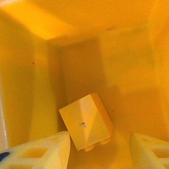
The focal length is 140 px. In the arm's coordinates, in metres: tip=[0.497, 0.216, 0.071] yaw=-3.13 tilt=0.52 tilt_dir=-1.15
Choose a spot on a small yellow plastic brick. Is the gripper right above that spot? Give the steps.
Small yellow plastic brick: at (85, 121)
Spot straight below the gripper: (105, 131)
Error right in the picture ≈ -0.017 m
Error up in the picture ≈ 0.007 m
Picture right, in the arm's axes = (cos(yaw), sin(yaw)) = (cos(-3.13), sin(-3.13)) = (-1.000, -0.012)
Picture up, in the arm's axes = (-sin(yaw), cos(yaw)) = (0.012, -1.000)
Move = error right × picture right + error up × picture up = -0.017 × (-1.000, -0.012) + 0.007 × (0.012, -1.000) = (0.017, -0.007) m
Target = tip + move = (0.497, 0.216) + (0.017, -0.007) = (0.514, 0.209) m
Distance to move = √(0.017² + (-0.007)²) = 0.018 m
Lined up (within 0.02 m)? 0.018 < 0.02, so yes
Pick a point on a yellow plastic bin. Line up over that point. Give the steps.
Yellow plastic bin: at (28, 70)
Spot straight below the gripper: (105, 131)
Error right in the picture ≈ -0.053 m
Error up in the picture ≈ 0.048 m
Picture right, in the arm's axes = (cos(yaw), sin(yaw)) = (cos(-3.13), sin(-3.13)) = (-1.000, -0.012)
Picture up, in the arm's axes = (-sin(yaw), cos(yaw)) = (0.012, -1.000)
Move = error right × picture right + error up × picture up = -0.053 × (-1.000, -0.012) + 0.048 × (0.012, -1.000) = (0.054, -0.047) m
Target = tip + move = (0.497, 0.216) + (0.054, -0.047) = (0.551, 0.169) m
Distance to move = √(0.054² + (-0.047)²) = 0.072 m
Lined up already (within 0.02 m)? 0.072 ≥ 0.02, so no
